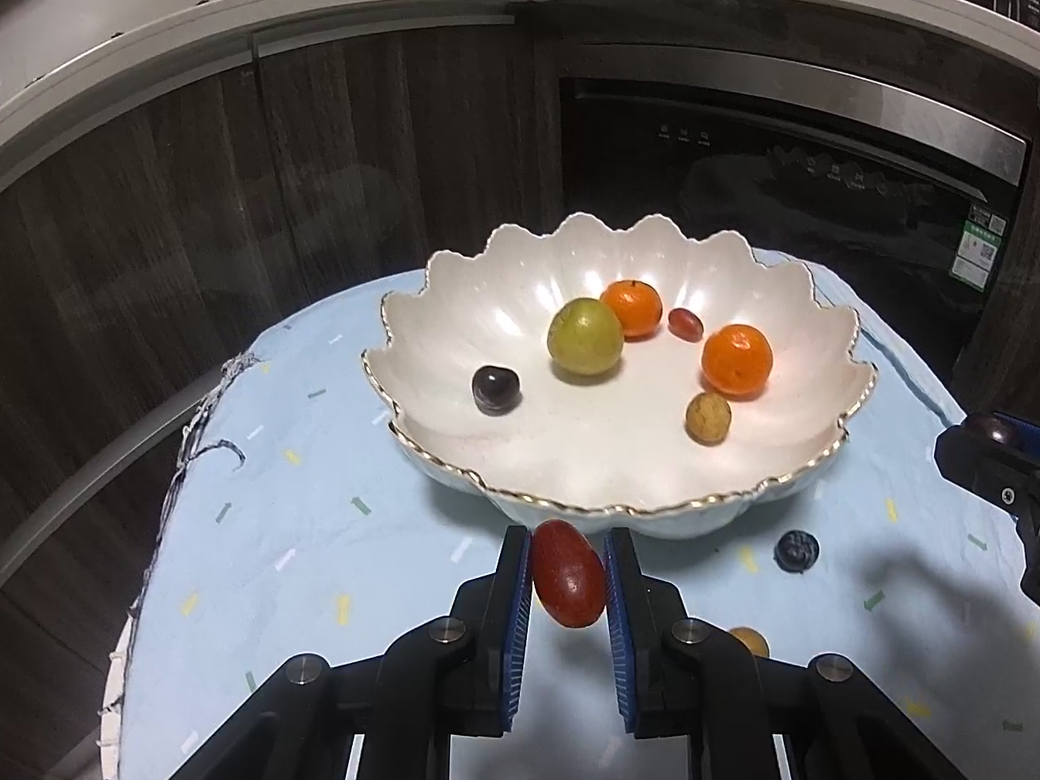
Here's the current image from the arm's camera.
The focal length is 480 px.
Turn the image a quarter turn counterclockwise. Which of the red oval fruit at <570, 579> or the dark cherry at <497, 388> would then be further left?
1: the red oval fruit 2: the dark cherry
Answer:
2
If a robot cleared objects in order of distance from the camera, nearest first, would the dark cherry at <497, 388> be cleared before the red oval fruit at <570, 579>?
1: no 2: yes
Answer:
1
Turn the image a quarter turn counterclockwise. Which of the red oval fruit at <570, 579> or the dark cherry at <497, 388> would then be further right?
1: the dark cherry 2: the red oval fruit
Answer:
2
